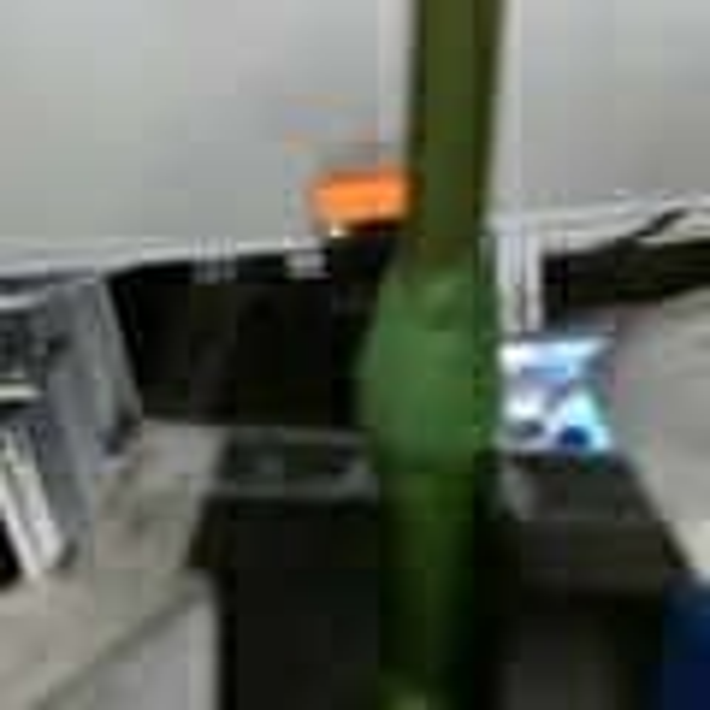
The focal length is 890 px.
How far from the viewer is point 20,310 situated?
1.448ft

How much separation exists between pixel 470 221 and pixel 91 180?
30.9 centimetres

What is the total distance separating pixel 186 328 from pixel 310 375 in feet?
0.925

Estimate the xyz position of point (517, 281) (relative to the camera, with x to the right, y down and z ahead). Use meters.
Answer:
(0.074, -0.056, 0.494)

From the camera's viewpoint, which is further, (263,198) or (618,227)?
(618,227)

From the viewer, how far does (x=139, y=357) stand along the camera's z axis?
1.044 m

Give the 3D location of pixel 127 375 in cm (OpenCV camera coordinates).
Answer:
(-16.7, -0.5, 58.4)

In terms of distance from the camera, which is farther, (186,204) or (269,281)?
(269,281)

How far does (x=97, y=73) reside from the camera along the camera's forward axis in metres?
0.322

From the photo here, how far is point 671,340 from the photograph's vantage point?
449 millimetres

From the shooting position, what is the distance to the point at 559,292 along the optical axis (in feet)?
5.425

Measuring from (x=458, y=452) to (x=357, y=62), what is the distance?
27.9 centimetres

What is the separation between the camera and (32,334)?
0.456m

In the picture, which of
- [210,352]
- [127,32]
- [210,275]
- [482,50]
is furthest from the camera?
[210,275]

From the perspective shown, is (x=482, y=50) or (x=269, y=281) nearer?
(x=482, y=50)

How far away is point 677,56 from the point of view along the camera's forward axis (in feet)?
1.039

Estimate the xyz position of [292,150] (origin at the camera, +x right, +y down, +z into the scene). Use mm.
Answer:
(-34, -87, 336)

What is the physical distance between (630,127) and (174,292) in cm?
86.1

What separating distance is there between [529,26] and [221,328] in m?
0.737

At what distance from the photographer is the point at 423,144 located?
2.40 inches

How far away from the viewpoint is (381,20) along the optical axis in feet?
1.027

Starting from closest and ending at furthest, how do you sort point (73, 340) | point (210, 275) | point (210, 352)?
point (73, 340), point (210, 352), point (210, 275)

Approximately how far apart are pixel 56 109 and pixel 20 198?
1.51 inches
